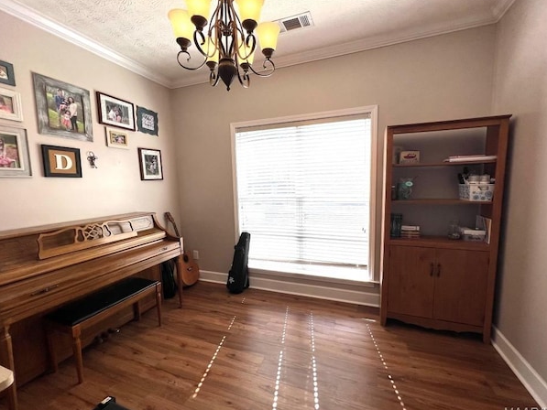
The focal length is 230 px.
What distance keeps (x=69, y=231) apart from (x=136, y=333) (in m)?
1.06

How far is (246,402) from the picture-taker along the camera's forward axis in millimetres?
1399

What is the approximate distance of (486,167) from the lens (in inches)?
75.1

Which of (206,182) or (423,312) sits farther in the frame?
(206,182)

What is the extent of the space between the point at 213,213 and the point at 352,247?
1.76 m

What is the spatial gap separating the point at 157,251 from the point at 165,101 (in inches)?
77.6

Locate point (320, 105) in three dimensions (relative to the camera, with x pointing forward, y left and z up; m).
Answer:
(2.40, -0.49, 1.04)

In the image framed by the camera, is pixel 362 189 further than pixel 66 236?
Yes

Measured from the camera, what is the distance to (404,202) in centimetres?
202

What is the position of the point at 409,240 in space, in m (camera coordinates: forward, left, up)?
(1.98, -1.18, -0.31)

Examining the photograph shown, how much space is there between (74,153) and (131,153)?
1.81 feet

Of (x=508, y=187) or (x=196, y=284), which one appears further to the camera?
(x=196, y=284)

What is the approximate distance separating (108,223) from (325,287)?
2.24 meters

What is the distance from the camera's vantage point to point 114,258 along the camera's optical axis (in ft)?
6.13

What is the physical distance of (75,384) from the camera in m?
1.58

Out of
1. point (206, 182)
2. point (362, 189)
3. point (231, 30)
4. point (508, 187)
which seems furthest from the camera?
point (206, 182)

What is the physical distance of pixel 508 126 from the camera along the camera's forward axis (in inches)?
63.9

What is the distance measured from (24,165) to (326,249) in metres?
2.70

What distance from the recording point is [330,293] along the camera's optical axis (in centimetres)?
257

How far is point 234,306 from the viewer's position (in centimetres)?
252

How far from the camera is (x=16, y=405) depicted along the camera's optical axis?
1334 mm

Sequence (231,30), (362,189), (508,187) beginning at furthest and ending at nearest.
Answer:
(362,189), (508,187), (231,30)

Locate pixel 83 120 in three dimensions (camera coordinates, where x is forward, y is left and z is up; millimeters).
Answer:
(2130, 1717, 768)
